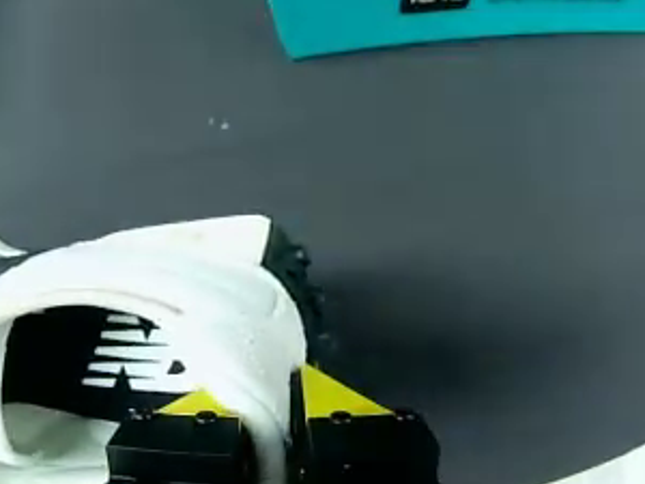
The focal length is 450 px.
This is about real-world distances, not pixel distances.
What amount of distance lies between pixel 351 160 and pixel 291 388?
0.885ft

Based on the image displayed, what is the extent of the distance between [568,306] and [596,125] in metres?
0.162

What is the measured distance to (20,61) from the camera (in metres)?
0.397

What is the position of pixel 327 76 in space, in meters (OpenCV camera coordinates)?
(0.006, -0.140, 0.369)

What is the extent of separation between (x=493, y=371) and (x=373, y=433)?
28.4 centimetres

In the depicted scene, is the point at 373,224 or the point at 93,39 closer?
the point at 373,224

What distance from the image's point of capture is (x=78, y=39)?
0.394 metres

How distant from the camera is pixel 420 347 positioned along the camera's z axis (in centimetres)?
34.0

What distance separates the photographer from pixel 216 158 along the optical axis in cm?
36.7

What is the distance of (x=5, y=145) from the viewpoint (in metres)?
0.385

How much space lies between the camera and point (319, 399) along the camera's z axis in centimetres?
10.1

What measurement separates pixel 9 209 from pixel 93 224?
0.358 feet

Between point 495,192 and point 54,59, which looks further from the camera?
point 54,59

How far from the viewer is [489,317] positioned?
33.9cm

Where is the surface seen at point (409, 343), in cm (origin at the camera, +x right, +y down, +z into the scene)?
(6.7, 7.8, 34.1)

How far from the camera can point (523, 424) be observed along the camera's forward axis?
1.076 ft

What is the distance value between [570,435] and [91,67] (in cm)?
56.2

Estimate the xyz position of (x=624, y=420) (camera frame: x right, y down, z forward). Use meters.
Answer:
(0.274, 0.164, 0.321)

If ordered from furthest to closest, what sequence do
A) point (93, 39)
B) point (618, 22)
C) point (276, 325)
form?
point (93, 39) > point (618, 22) > point (276, 325)

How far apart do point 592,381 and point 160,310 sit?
0.364 m

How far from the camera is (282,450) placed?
0.326 feet

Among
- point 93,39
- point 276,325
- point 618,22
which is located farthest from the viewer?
point 93,39

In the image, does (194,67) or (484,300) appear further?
(194,67)
